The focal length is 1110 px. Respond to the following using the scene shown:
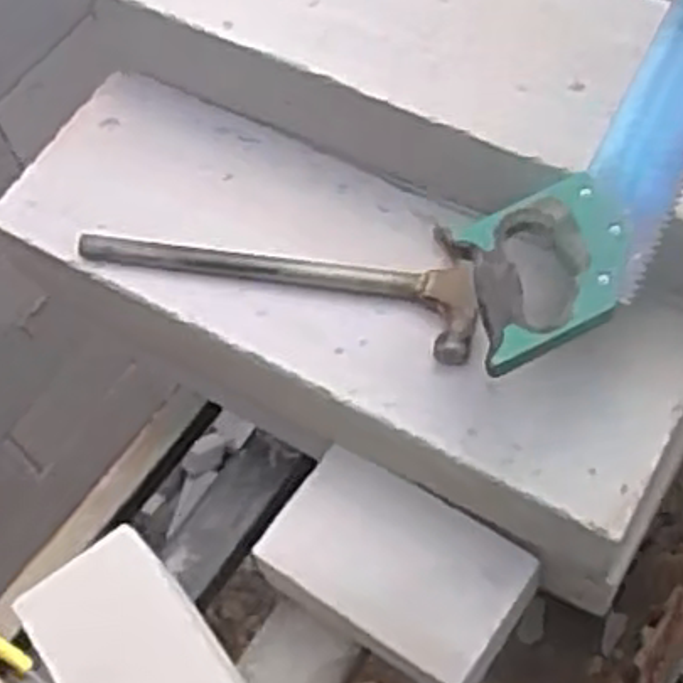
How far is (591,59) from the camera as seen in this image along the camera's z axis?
893 mm

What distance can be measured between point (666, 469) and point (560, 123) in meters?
0.286

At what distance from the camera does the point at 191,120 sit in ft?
3.383

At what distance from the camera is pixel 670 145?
0.845 meters

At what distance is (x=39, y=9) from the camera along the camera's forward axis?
1.755 meters

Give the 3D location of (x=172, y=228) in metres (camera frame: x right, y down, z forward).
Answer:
(-0.147, -0.099, 0.973)

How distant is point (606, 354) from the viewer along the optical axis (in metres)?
0.868

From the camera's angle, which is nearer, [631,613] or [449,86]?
[449,86]

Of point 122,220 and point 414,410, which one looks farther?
point 122,220

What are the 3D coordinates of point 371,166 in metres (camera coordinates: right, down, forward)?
(0.027, -0.157, 0.983)

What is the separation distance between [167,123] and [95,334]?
131.3 centimetres

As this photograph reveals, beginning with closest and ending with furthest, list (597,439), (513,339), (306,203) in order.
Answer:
(513,339) → (597,439) → (306,203)

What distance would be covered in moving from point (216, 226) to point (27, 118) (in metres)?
0.964

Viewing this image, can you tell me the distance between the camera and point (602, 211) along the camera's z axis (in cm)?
80.9

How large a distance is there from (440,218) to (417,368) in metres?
0.145

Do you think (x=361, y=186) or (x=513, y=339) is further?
(x=361, y=186)

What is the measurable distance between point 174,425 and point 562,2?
21.57 inches

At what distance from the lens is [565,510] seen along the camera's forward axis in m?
0.816

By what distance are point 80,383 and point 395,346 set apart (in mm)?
1569

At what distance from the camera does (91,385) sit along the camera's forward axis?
2.341 metres

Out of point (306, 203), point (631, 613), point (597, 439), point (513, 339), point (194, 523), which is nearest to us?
point (513, 339)

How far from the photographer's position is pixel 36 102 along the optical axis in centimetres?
180.7

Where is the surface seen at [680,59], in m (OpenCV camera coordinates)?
(0.281, -0.233, 0.893)
